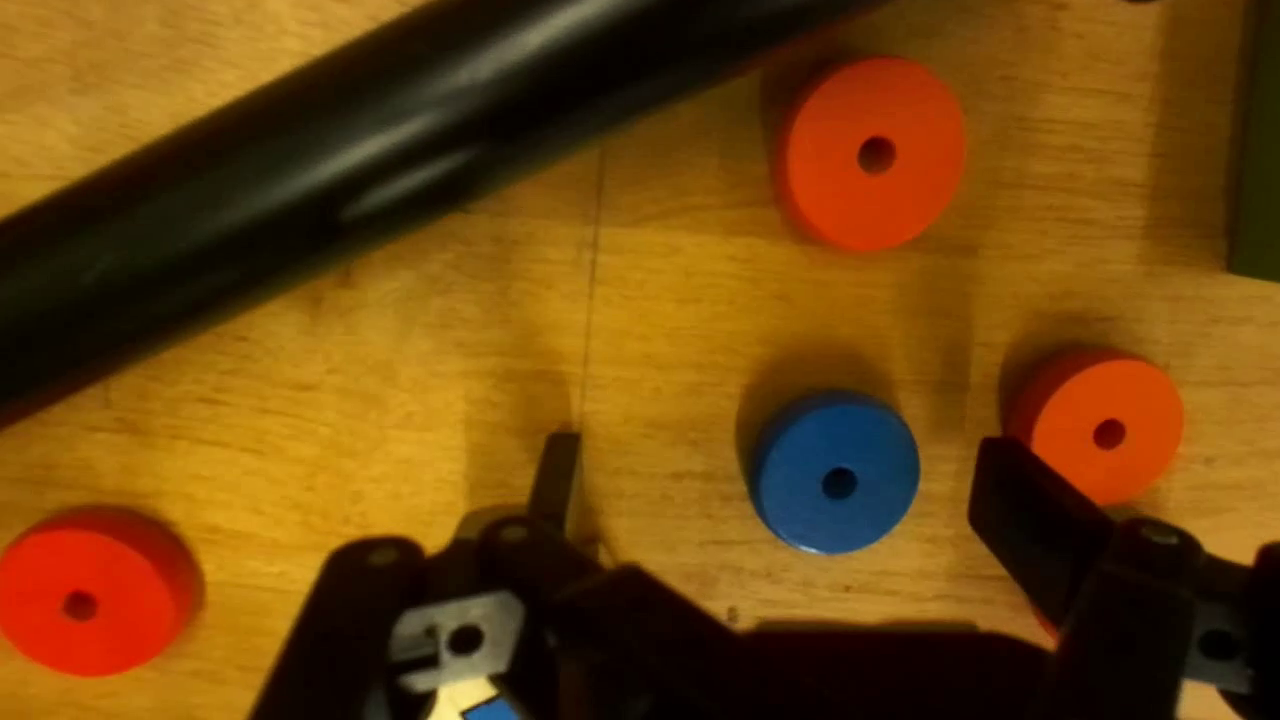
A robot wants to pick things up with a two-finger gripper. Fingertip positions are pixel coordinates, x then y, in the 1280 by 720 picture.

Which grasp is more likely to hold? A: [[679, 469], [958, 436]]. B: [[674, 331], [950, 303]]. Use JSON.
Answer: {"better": "A", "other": "misses"}

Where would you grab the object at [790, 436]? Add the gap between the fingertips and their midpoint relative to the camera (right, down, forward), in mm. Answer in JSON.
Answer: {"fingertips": [[716, 535], [934, 378]], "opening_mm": 59, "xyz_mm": [40, 21, 163]}

